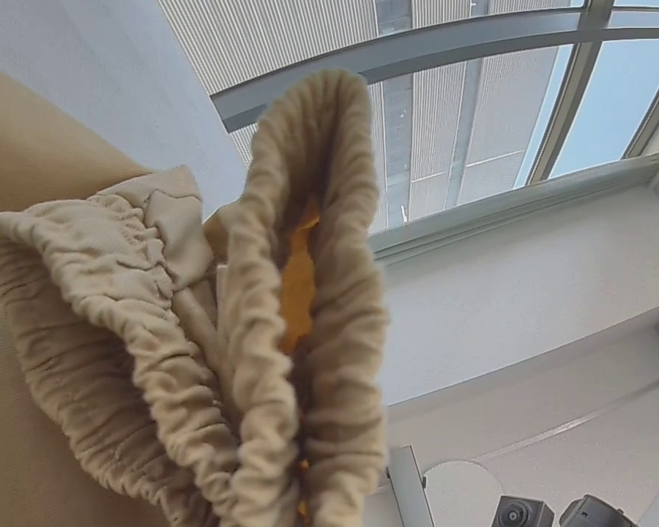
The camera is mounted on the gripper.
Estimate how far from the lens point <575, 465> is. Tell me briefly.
Roughly 216 cm from the viewpoint.
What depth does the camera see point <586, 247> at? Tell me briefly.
It's roughly 204 cm from the lens.
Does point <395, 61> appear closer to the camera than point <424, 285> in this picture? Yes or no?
yes
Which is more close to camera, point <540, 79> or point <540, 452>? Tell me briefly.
Point <540, 79> is the nearer one.
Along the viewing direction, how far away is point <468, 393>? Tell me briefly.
About 215 cm from the camera.
